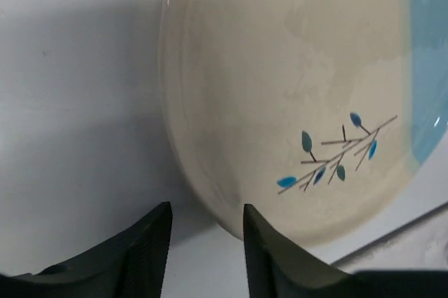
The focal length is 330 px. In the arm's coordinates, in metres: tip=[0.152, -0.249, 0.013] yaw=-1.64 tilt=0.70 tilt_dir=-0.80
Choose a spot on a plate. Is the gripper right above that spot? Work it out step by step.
Plate: pixel (314, 81)
Going straight down, the gripper lands at: (196, 199)
Gap right in the image ≈ 0.066 m
Gap up in the image ≈ 0.052 m
Image right, in the arm's axes = (cos(yaw), sin(yaw)) = (cos(-1.64), sin(-1.64)) = (-0.069, -0.998)
Image up, in the arm's axes = (-sin(yaw), cos(yaw)) = (0.998, -0.069)
Move = gap right × image right + gap up × image up = 0.066 × (-0.069, -0.998) + 0.052 × (0.998, -0.069) = (0.047, -0.069) m
Goal = tip + move = (0.152, -0.249) + (0.047, -0.069) = (0.199, -0.318) m
Distance to move = √(0.047² + (-0.069)²) = 0.083 m
Lined up (within 0.02 m)? 0.083 ≥ 0.02, so no
